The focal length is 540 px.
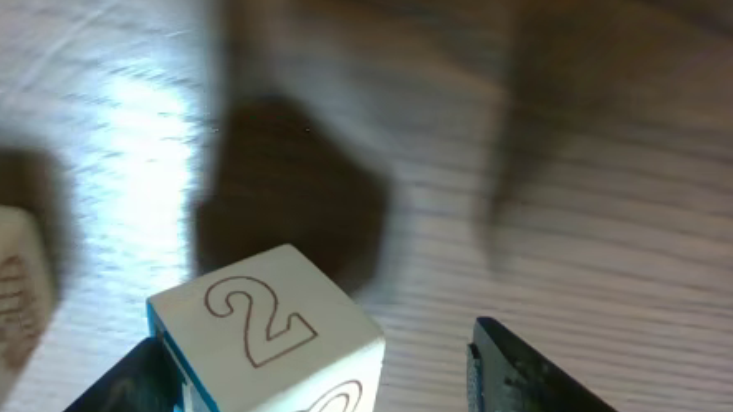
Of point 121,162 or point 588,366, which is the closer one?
point 121,162

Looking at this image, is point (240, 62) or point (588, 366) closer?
point (240, 62)

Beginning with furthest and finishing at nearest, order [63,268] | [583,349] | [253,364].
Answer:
[583,349] → [63,268] → [253,364]

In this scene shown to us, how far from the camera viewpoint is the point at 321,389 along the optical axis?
3.44 inches

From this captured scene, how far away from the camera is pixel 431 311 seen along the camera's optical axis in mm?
123

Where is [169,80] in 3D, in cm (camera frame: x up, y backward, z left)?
(2.2, -8.8, 3.4)

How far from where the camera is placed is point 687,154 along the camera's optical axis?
0.349ft

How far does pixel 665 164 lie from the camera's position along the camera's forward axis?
0.107m

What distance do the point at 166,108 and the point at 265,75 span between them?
19mm

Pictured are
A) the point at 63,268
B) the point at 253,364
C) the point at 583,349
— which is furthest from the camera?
the point at 583,349

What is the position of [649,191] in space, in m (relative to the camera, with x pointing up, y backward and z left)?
(0.003, -0.110, -0.054)

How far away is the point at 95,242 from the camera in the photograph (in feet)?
0.345

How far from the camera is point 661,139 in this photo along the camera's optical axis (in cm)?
10.4

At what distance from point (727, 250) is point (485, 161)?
0.190ft

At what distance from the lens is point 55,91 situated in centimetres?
8.7

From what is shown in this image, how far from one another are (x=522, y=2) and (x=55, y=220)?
0.095 m

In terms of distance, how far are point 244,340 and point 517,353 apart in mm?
42

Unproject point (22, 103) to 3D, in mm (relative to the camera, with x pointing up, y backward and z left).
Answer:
(18, -88, 61)

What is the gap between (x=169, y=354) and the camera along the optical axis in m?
0.089

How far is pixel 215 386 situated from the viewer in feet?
0.264

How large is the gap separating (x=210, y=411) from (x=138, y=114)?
0.051 meters

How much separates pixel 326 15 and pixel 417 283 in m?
0.060
